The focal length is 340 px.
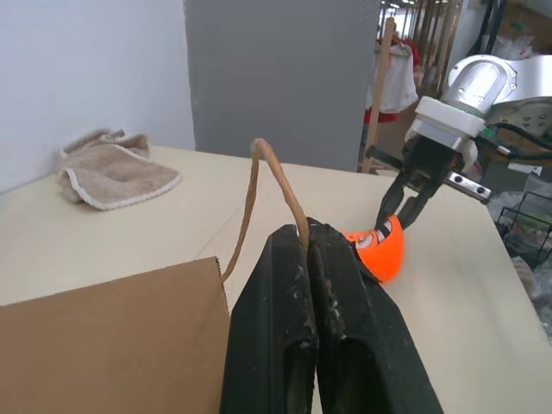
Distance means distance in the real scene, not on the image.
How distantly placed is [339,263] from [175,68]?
3.001 feet

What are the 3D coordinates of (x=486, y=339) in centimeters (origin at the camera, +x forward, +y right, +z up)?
(31.6, 19.7, -12.3)

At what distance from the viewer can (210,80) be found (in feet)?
3.046

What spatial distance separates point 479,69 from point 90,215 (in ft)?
1.697

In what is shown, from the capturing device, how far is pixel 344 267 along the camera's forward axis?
0.224ft

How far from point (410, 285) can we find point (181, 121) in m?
0.766

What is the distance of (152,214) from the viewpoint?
50.9 cm

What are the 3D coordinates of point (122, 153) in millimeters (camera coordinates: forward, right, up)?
(609, -276, 100)

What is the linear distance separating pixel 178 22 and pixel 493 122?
2.573ft

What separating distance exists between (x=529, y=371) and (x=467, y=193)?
6.29 inches

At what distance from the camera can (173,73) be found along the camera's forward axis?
0.860 metres

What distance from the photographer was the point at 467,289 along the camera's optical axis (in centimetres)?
37.4

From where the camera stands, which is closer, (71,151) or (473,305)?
(473,305)

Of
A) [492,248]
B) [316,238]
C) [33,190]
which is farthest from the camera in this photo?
[33,190]

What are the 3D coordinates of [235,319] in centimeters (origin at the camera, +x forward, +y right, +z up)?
(6.3, -0.7, -2.1)

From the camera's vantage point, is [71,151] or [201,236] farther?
[71,151]

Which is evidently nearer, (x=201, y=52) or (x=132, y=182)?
(x=132, y=182)

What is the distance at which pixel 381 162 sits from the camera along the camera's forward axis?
329 millimetres

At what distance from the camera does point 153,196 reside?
553mm

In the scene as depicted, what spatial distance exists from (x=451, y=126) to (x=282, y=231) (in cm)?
22.6

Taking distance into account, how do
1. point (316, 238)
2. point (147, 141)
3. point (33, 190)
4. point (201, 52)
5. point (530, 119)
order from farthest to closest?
point (201, 52) > point (147, 141) > point (33, 190) > point (530, 119) > point (316, 238)

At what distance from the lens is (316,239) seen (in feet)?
0.256

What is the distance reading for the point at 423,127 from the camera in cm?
26.2
